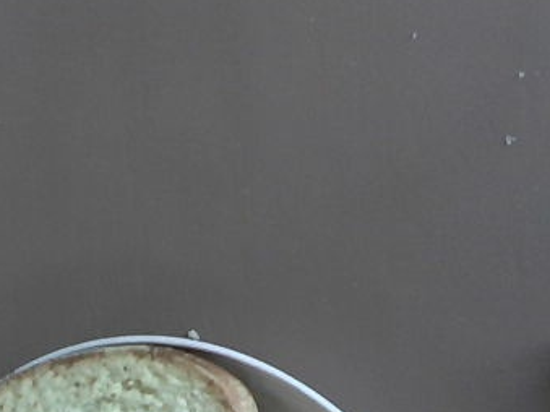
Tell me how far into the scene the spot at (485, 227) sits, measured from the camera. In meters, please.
0.258 m
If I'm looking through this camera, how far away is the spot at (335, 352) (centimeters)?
26.3 cm
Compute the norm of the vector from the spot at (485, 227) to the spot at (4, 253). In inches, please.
7.1 in
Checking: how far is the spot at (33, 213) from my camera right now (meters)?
0.292 m
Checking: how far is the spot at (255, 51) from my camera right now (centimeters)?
28.0 cm
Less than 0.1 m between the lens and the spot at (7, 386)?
no
